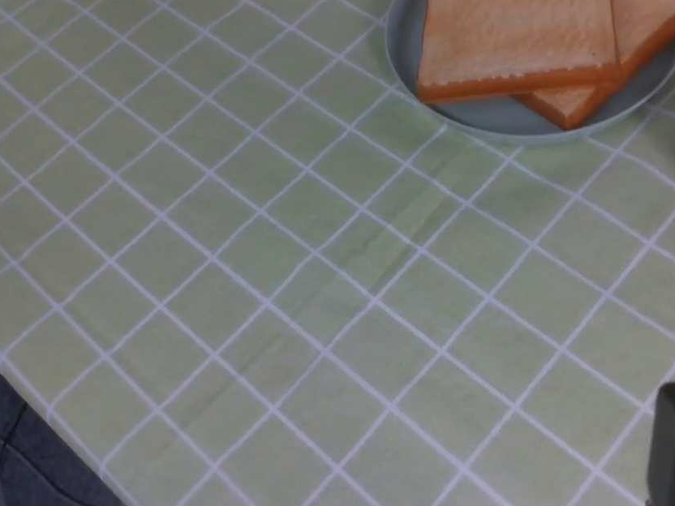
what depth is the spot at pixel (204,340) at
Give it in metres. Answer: Approximately 0.420 metres
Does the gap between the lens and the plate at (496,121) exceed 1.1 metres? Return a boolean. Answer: False
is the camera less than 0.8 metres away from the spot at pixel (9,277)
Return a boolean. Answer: True
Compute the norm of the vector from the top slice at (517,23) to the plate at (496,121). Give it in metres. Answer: Approximately 0.058 metres
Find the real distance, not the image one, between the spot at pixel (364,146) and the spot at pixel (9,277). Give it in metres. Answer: Approximately 0.230 metres
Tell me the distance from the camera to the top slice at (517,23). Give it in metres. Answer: Approximately 0.428 metres
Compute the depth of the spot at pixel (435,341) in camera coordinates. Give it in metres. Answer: Approximately 0.387 metres
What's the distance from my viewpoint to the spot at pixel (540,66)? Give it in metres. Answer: Approximately 0.407 metres
